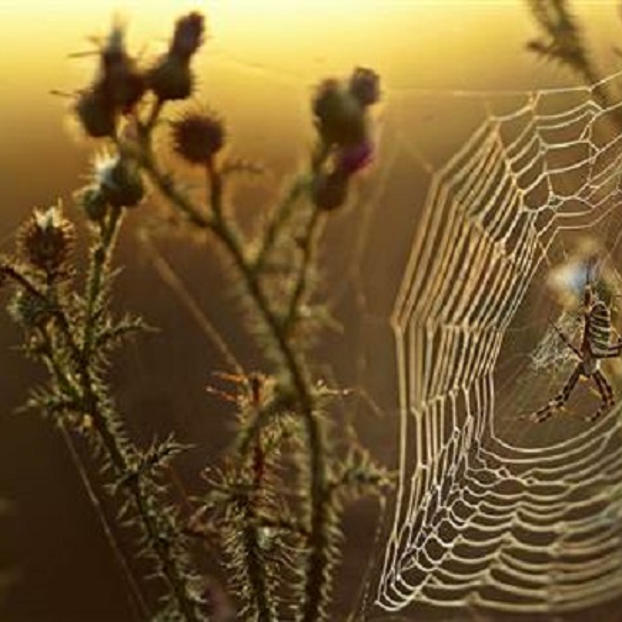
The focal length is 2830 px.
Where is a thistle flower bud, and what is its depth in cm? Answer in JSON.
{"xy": [119, 73], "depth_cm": 110.5}
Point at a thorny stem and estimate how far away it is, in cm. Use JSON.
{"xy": [293, 375], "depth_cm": 104.9}
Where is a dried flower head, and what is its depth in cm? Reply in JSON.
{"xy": [47, 240], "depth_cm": 111.5}
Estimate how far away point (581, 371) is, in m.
1.52
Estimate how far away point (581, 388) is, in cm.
153.0
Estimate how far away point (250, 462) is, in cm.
109.8
